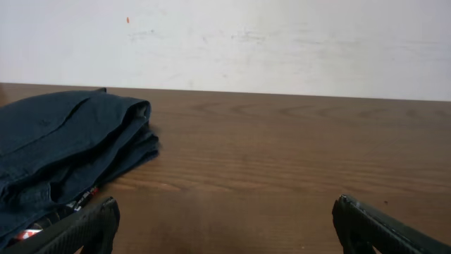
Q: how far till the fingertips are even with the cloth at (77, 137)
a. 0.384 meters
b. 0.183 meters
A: b. 0.183 meters
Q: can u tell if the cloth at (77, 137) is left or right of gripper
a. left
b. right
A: a. left
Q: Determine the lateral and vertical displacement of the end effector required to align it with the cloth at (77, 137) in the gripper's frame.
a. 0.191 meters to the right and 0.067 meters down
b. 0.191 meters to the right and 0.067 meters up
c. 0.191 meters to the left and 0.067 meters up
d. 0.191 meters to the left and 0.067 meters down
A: d. 0.191 meters to the left and 0.067 meters down
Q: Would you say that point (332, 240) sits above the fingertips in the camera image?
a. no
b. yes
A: a. no
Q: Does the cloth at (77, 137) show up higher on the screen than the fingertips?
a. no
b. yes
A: b. yes
